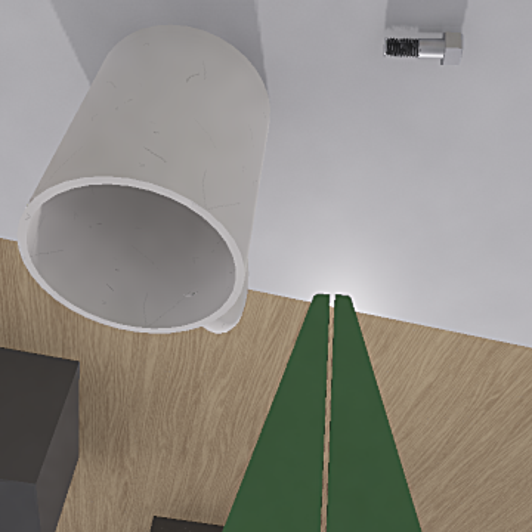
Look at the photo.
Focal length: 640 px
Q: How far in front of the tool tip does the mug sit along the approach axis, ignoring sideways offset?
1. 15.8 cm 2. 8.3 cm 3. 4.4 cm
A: 2
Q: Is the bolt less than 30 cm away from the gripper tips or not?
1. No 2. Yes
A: 2
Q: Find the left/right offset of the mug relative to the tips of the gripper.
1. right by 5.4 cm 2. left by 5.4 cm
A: 2
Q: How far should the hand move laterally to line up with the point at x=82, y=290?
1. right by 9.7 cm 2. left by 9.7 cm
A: 2
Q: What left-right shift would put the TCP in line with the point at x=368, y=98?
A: right by 1.2 cm
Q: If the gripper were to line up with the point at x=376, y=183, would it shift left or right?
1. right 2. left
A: 1
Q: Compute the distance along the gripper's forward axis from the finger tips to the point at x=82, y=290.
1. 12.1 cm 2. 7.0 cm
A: 2
